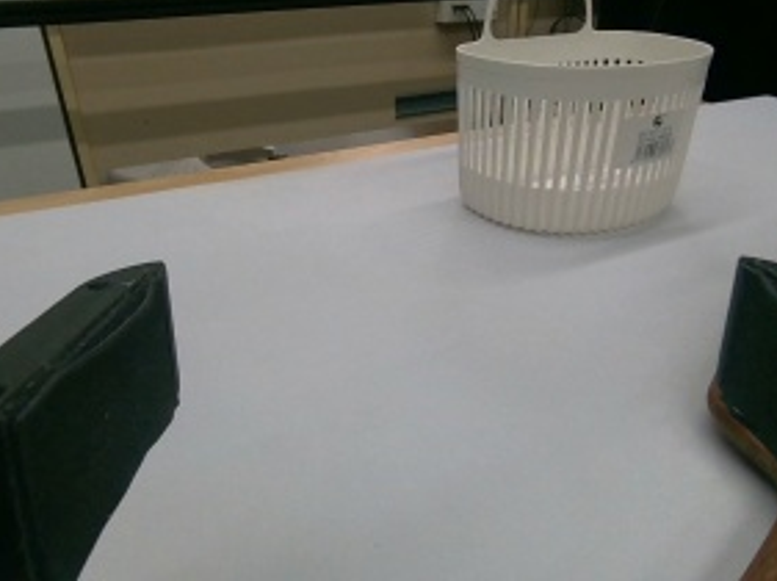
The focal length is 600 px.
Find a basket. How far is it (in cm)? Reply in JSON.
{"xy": [576, 103], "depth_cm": 32.2}
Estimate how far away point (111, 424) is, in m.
0.07
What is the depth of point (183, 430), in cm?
22.4
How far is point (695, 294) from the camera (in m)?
0.30
